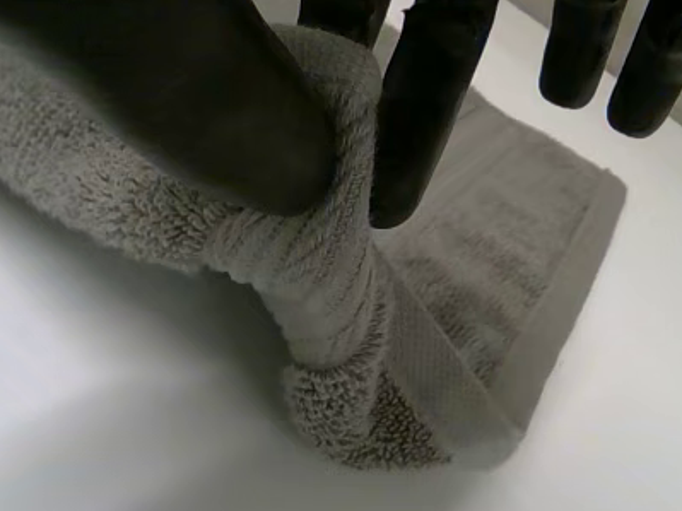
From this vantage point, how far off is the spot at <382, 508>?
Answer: 9.5 in
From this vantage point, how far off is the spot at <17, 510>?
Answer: 8.0 in
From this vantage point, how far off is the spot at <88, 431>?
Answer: 8.8 in
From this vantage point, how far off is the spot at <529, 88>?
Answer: 21.7 in
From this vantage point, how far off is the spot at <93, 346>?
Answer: 9.6 in
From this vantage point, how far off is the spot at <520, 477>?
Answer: 10.7 in
